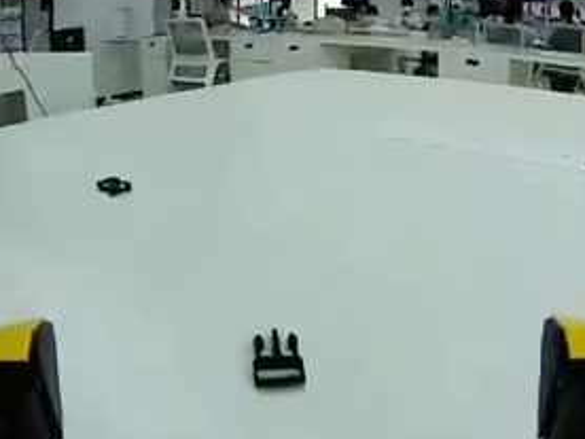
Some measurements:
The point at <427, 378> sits 171 mm from the camera.
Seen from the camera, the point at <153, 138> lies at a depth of 521 mm.
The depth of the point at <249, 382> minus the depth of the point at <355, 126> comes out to -413 mm.
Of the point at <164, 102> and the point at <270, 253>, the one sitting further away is the point at <164, 102>.
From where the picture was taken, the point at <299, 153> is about 464 mm away.
